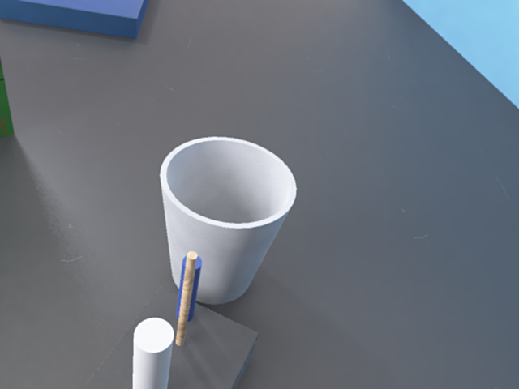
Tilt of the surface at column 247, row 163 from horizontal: 82°
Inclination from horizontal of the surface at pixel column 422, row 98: 0°
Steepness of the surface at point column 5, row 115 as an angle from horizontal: 90°
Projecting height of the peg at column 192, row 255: 7 cm
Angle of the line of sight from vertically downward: 49°
